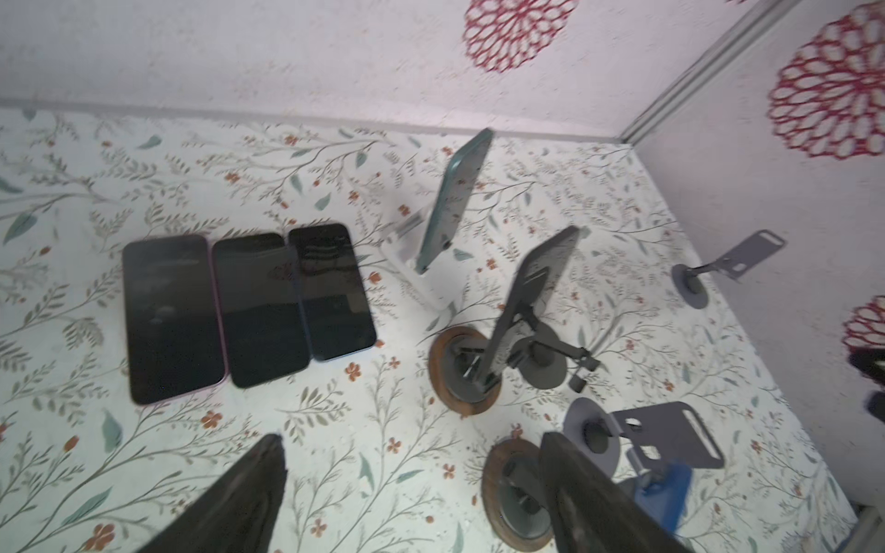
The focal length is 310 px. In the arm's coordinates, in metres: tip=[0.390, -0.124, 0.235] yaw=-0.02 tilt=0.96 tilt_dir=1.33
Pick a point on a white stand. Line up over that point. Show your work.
White stand: pixel (438, 285)
Where the gripper would land: (338, 443)
Gap right in the image ≈ 0.105 m
Gap up in the image ≈ 0.164 m
Image right, in the arm's axes = (cos(yaw), sin(yaw)) = (cos(-0.02), sin(-0.02)) = (1.000, -0.020)
Image up, in the arm's axes = (-sin(yaw), cos(yaw)) = (0.020, 1.000)
Move = gap right × image right + gap up × image up = 0.105 × (1.000, -0.020) + 0.164 × (0.020, 1.000) = (0.108, 0.162) m
Target = tip + move = (0.390, -0.124) + (0.108, 0.162) = (0.498, 0.038) m
Distance to move = √(0.108² + 0.162²) = 0.195 m
Lined up to begin with (within 0.02 m)? 0.195 ≥ 0.02, so no
